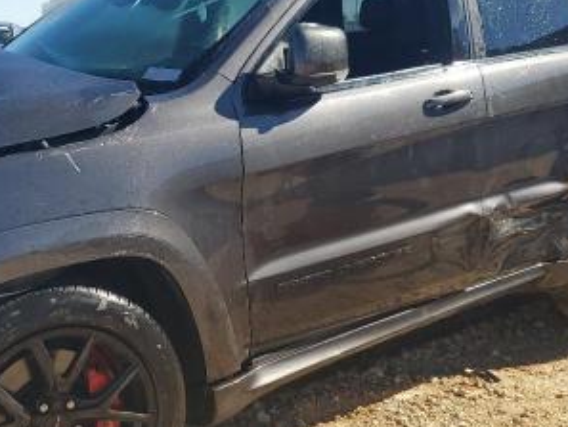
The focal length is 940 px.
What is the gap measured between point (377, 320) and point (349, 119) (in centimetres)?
79

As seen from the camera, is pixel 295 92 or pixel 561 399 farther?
pixel 561 399

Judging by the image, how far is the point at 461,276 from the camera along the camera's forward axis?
389cm

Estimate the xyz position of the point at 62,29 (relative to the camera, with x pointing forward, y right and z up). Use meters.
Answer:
(3.93, -0.94, 0.78)

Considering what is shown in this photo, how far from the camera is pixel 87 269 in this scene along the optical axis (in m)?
2.86

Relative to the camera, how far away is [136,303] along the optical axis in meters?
3.01

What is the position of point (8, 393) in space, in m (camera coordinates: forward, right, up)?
(2.62, -0.80, -0.52)

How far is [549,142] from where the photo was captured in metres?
4.16

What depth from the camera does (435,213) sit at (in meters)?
3.69

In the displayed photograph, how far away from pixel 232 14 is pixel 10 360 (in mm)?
1471

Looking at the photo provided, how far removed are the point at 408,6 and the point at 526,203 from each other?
970 millimetres

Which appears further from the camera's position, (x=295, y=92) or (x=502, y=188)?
(x=502, y=188)

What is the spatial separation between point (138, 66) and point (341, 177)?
2.73ft

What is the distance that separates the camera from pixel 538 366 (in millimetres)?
4483

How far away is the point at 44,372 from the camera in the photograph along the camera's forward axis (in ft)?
8.76

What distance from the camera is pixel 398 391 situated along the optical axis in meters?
4.11

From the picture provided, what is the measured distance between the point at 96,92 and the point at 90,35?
101 centimetres

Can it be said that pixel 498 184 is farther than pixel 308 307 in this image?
Yes

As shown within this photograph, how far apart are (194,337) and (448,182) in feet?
4.17

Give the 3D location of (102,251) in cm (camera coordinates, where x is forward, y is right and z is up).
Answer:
(270, -53, -11)

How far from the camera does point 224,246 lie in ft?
9.91
